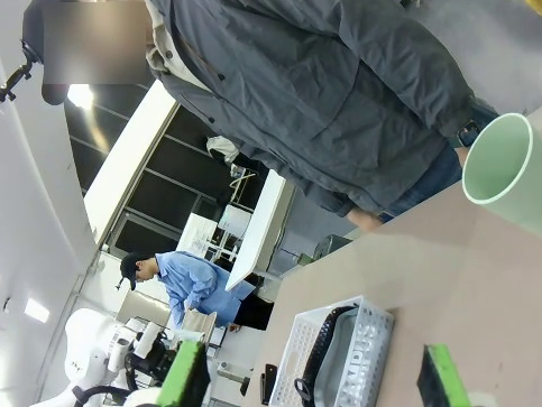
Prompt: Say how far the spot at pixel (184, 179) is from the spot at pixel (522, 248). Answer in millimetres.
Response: 5175 mm

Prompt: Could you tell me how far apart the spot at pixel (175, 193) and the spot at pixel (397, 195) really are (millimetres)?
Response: 4840 mm

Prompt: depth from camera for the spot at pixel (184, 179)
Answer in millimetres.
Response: 5397 mm

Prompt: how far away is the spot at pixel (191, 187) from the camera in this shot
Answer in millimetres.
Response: 5409 mm

